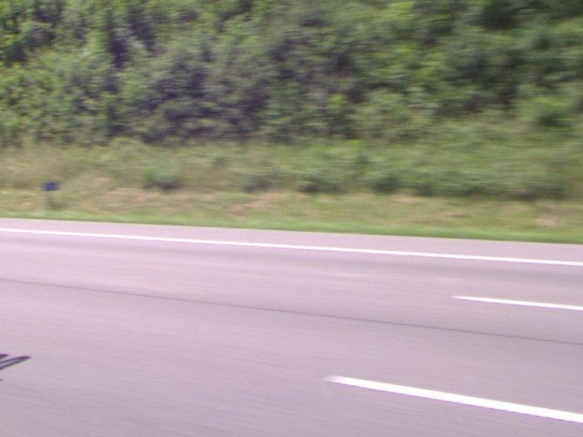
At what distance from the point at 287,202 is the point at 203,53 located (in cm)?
796

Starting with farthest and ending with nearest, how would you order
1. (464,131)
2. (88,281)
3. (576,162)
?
(464,131)
(576,162)
(88,281)

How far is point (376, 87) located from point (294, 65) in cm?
271

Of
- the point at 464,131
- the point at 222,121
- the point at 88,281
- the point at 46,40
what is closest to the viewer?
the point at 88,281

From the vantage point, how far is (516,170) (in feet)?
61.0

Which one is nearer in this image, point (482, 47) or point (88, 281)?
point (88, 281)

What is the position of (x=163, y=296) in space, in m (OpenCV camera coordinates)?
(-1.52, 0.88, 8.44)

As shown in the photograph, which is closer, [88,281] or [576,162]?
[88,281]

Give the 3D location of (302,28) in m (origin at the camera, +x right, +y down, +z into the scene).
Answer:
(0.34, -6.15, 24.03)

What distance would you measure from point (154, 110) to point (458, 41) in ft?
35.1

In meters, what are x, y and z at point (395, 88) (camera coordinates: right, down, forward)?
(3.15, -3.85, 22.55)

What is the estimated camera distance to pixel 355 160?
20.4 metres

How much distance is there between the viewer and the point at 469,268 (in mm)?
11465

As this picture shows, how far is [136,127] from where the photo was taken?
999 inches

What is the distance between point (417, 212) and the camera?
18587 mm

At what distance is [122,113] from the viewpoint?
1022 inches

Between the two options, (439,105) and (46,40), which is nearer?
(439,105)

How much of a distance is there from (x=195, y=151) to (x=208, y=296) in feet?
50.1

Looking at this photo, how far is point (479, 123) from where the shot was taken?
20534 millimetres

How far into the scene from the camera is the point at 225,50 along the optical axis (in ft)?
80.4

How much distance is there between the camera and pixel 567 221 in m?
17.1

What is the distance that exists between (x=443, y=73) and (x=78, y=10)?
61.4 ft

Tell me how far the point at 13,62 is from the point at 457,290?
28046 millimetres
